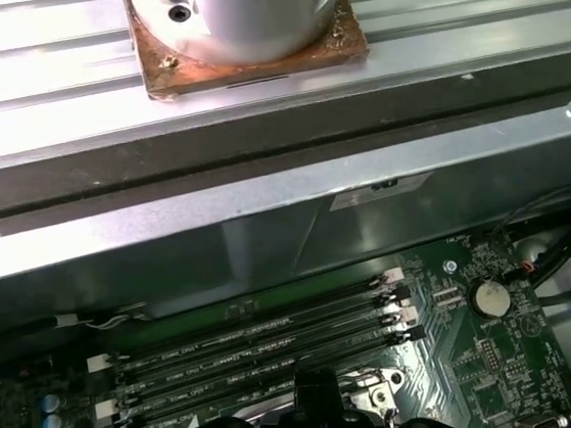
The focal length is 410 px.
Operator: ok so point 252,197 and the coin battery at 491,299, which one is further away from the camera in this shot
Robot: The coin battery at 491,299, I'd say.
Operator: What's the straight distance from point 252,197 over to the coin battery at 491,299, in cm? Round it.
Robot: Around 19 cm.
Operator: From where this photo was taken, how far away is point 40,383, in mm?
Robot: 191 mm or so.
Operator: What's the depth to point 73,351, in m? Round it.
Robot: It's 0.20 m away.
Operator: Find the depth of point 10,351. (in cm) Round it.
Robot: I'd say 17 cm.
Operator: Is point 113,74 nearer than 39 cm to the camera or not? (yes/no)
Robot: yes
